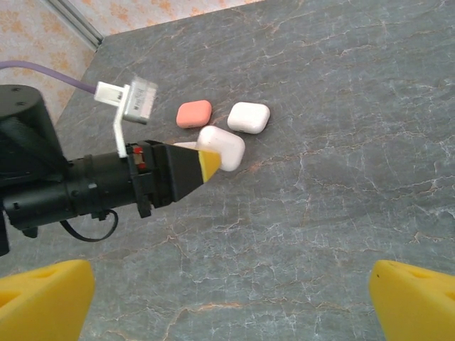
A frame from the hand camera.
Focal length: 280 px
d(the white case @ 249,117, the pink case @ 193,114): 100 millimetres.
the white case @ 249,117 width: 42 millimetres.
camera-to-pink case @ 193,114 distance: 438 millimetres.
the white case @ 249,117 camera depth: 385 millimetres.
